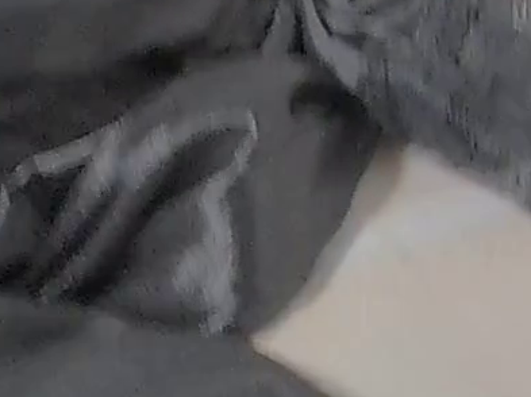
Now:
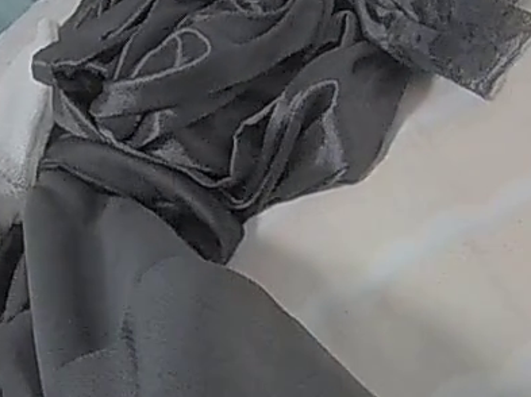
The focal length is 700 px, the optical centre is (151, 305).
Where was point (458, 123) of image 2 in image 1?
[479, 255]
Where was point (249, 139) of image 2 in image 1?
[33, 201]
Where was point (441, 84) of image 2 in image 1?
[430, 174]
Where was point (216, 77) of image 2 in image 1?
[1, 51]
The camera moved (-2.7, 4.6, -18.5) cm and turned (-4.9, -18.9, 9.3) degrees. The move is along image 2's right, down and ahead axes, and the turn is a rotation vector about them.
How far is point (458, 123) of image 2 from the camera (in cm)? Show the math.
Match in image 1: (479, 255)
Lens distortion: too large to triangulate
Estimated depth ≈ 30.0 cm
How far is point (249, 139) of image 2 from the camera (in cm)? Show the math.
Match in image 1: (33, 201)
Lens distortion: small
Without the rotation = (33, 201) rotated by (4.9, 18.9, -9.3) degrees = (245, 141)
Disparity in x = 245 − 249 = -4 px, too small to triangulate
Estimated depth ≈ 35.1 cm
